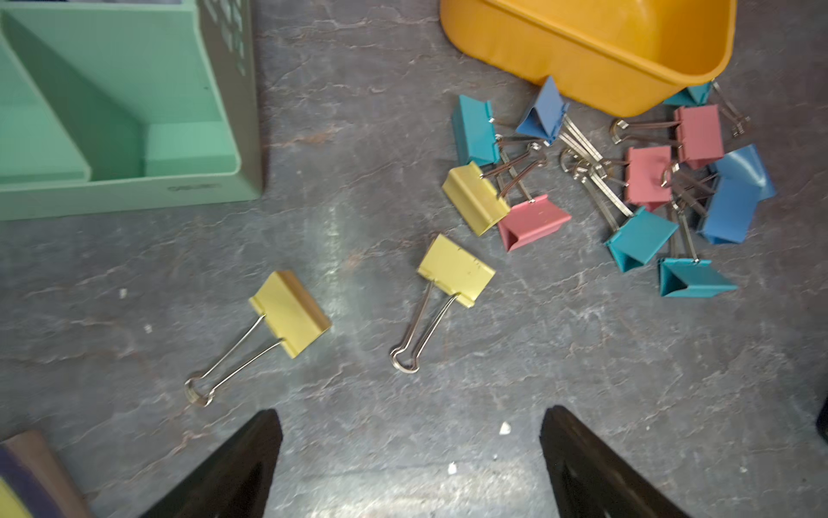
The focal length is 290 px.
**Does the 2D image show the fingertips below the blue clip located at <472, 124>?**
yes

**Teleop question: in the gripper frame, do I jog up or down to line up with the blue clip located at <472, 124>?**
up

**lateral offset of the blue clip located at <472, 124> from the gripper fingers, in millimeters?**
right: 51mm

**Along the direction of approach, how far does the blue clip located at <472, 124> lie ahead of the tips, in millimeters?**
198mm

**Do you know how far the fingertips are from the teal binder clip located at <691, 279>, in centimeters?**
29.4cm

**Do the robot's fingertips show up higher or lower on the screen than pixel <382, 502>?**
higher

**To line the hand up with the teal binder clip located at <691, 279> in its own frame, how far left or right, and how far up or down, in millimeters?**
right: 246mm / down: 43mm

